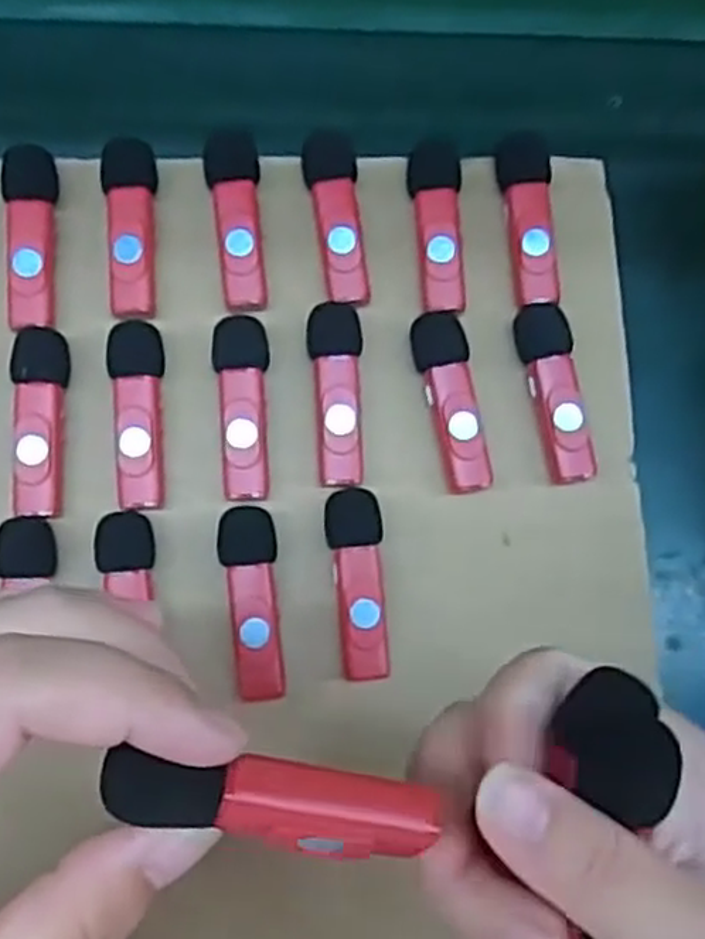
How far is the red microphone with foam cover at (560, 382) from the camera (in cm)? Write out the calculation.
Edge pixels: (534, 304), (581, 481)
Actual size ≈ 6.7 cm
Size in the image = √((581 - 534)² + (481 - 304)²) = 183 px
Focal length ≈ 960 px
Distance = focal length × actual size / size in the image = 960 × 6.7 / 183 = 35.1 cm
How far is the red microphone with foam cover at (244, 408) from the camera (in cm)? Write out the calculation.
Edge pixels: (241, 315), (241, 502)
Actual size ≈ 6.6 cm
Size in the image = 502 - 315 = 187 px
Distance = focal length × actual size / size in the image = 960 × 6.6 / 187 = 33.9 cm
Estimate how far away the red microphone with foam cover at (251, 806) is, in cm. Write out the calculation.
Edge pixels: (100, 775), (440, 829)
Actual size ≈ 6.5 cm
Size in the image = √((440 - 100)² + (829 - 775)²) = 344 px
Distance = focal length × actual size / size in the image = 960 × 6.5 / 344 = 18.1 cm
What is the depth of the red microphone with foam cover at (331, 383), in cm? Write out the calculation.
Edge pixels: (335, 302), (334, 486)
Actual size ≈ 6.6 cm
Size in the image = √((335 - 334)² + (486 - 302)²) = 184 px
Distance = focal length × actual size / size in the image = 960 × 6.6 / 184 = 34.4 cm
